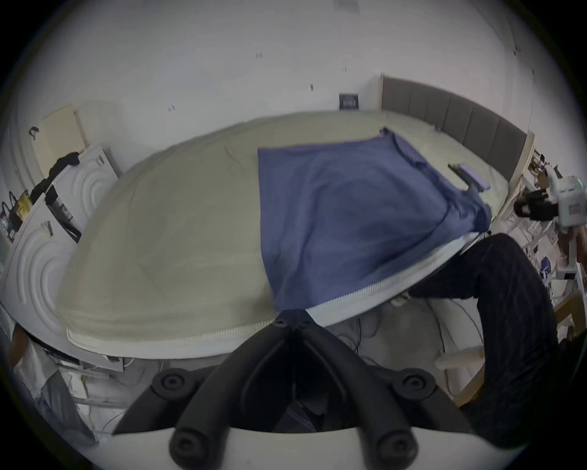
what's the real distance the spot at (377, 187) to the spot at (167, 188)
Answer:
62.6 cm
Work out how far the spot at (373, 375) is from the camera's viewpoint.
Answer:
4.6 cm
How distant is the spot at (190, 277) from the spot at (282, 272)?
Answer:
16.3 cm
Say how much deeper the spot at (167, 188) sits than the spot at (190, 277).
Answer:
20.7 cm
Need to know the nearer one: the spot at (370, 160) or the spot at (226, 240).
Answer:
the spot at (226, 240)
